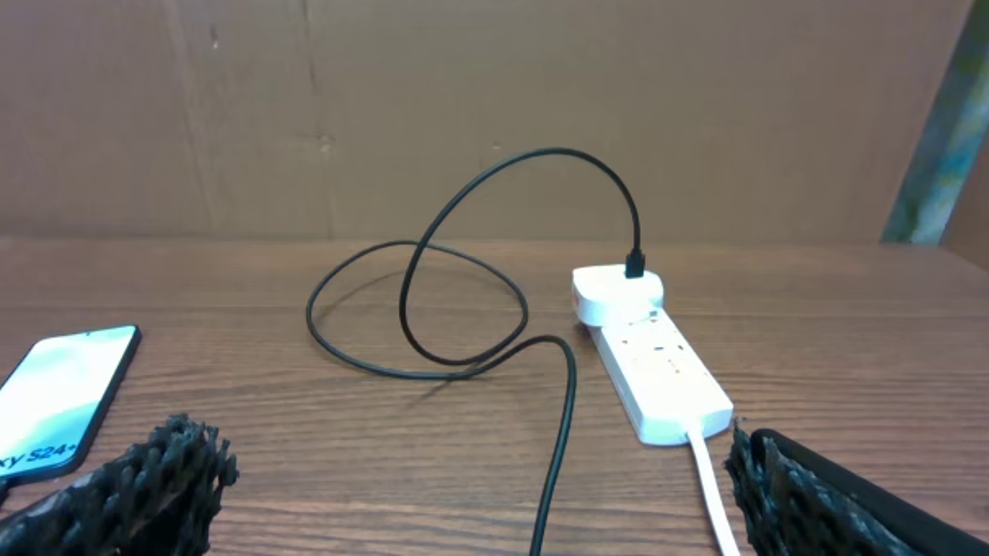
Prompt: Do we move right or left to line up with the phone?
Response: For the phone, it's left.

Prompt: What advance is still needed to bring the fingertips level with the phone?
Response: Looks like 19.1 cm.

